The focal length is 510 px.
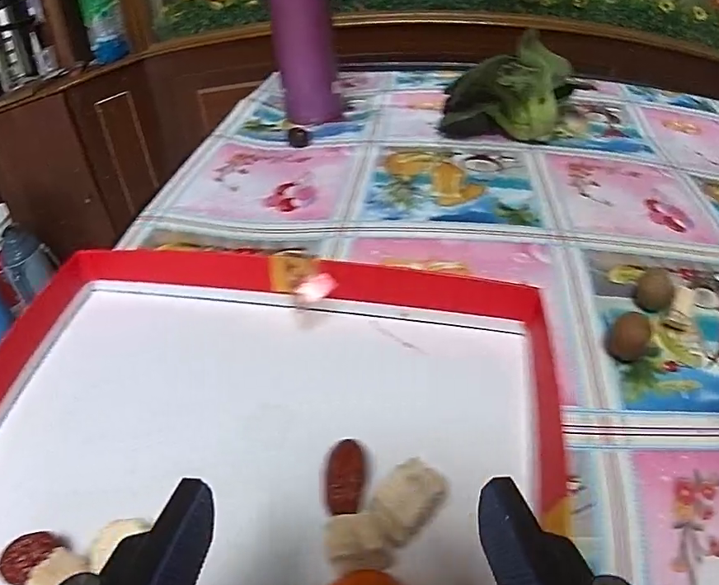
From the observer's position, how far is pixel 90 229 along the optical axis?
1436 millimetres

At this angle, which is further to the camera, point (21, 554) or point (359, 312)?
point (359, 312)

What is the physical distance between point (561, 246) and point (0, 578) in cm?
35.3

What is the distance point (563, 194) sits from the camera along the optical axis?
0.361 metres

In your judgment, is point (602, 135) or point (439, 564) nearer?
point (439, 564)

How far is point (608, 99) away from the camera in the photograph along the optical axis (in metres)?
0.516

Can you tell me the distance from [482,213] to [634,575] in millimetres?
251

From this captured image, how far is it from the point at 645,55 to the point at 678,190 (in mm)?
1026

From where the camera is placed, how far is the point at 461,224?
332mm

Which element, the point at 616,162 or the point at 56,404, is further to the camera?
the point at 616,162

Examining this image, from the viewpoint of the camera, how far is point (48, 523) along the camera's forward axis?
167 millimetres

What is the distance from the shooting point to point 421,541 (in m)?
0.165

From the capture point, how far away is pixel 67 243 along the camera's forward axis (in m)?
1.474

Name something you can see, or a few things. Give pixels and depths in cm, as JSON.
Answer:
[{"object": "red tray", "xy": [547, 394], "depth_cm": 19.4}]

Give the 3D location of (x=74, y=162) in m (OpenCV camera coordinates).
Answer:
(-0.815, -0.404, 1.276)

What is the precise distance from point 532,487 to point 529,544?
104 millimetres

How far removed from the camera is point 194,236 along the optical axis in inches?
13.29

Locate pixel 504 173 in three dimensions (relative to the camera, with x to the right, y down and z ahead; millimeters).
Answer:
(116, -98, 391)
